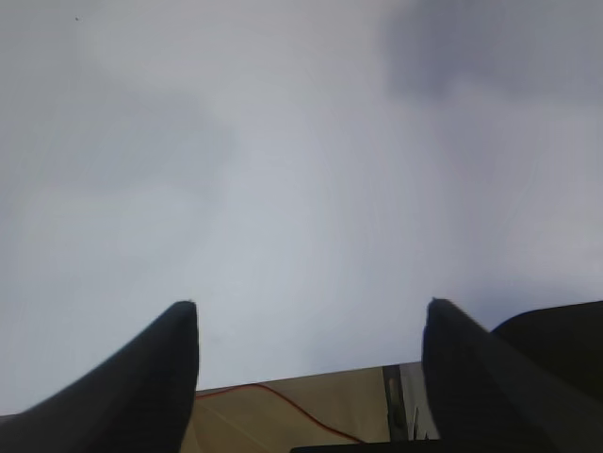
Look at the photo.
Along the camera's viewing axis, the point at (369, 293) is 31.3 cm out.
The point at (557, 177) is at a depth of 28.9 cm.
The vector from the point at (326, 351) to the point at (599, 175) has a length of 20.6 cm.
The point at (155, 73) has a depth from the camera of 30.6 cm.
The range from the camera to the point at (599, 175) is 28.5 cm.
